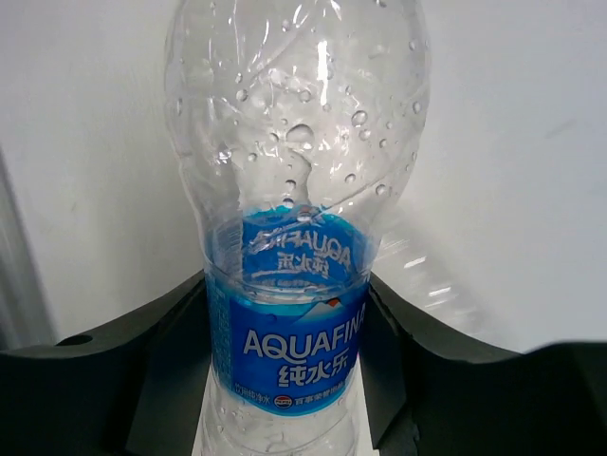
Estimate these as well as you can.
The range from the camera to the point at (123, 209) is 12 inches.
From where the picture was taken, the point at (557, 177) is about 14 inches away.
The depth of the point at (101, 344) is 3 inches.
